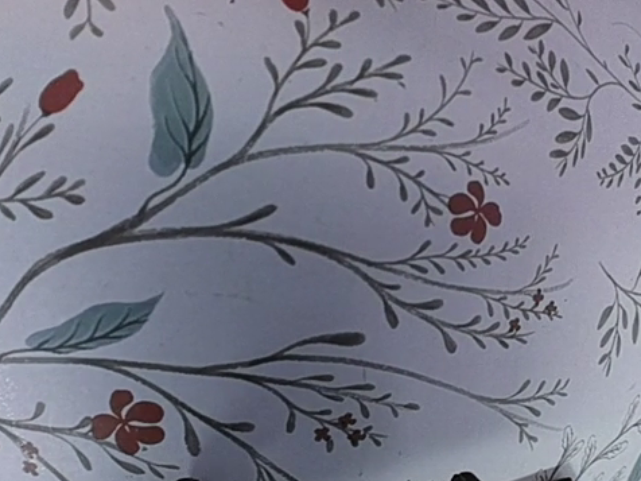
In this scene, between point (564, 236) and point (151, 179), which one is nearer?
point (151, 179)

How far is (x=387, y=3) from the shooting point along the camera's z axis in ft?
0.300

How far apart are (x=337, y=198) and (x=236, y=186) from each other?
21mm

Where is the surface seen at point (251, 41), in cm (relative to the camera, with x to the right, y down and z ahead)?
(-1.4, -3.9, 8.4)

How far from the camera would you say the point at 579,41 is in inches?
4.26

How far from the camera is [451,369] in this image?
0.351 feet

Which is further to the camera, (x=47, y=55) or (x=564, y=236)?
(x=564, y=236)

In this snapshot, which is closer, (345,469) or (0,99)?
(0,99)

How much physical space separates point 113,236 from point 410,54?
0.072 meters

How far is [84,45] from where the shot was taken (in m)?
0.075

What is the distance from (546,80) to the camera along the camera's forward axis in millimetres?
106

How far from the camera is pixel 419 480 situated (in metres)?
0.109

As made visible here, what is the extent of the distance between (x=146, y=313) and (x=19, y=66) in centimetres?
5.6

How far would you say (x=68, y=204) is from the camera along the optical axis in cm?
7.8

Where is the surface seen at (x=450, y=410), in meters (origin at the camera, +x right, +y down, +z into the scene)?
(0.033, 0.043, 0.109)

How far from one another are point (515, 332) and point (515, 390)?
1.8 cm

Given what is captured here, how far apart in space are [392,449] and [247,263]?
0.194 feet

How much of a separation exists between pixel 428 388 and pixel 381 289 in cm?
2.9

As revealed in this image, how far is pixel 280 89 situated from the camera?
0.087m

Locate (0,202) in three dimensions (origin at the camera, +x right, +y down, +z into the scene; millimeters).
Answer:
(-62, -8, 74)

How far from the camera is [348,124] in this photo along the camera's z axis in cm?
9.2
